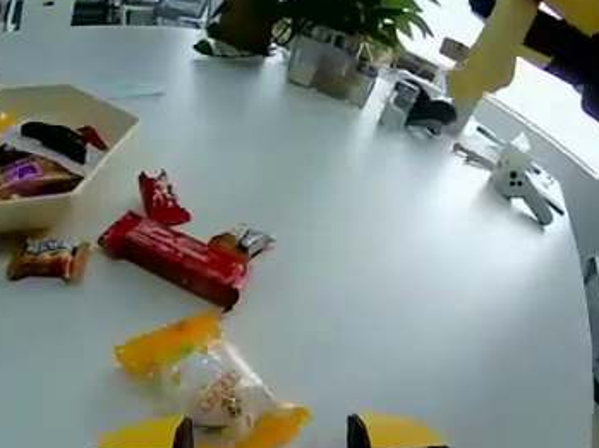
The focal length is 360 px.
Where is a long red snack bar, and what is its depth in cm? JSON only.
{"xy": [211, 272], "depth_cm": 18.0}
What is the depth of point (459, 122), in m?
0.83
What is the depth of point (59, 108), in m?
0.26
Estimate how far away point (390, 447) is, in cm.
8.4
